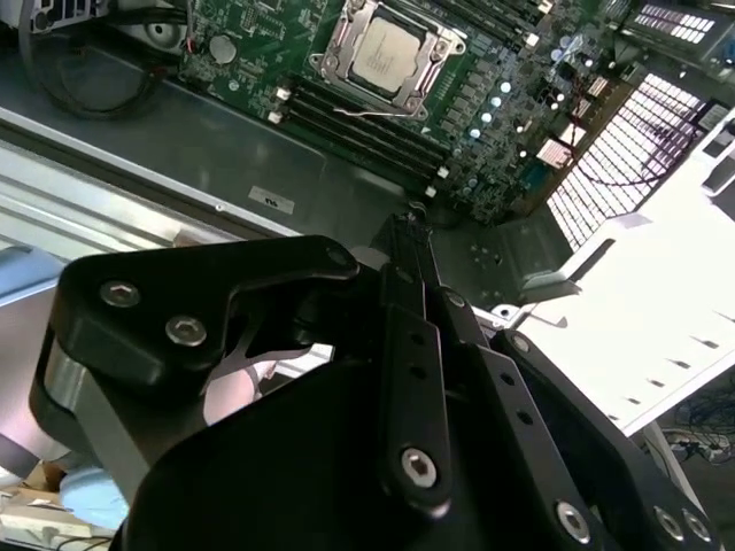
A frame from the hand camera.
The camera's distance to pixel 626,18 comes out to 319 millimeters.
The depth of pixel 436,309 is 122 millimeters.
Seen from the camera, the cpu cover at pixel 440,47 lies at a depth of 333 millimeters.
The z-distance from the camera to pixel 714,64 is 233 millimeters.
From the look of it, pixel 163,88 is 350 millimeters from the camera.
Pixel 714,64 and the cpu cover at pixel 440,47 are 171 millimeters apart.
The distance from the camera to pixel 148,276 is 85 millimeters.
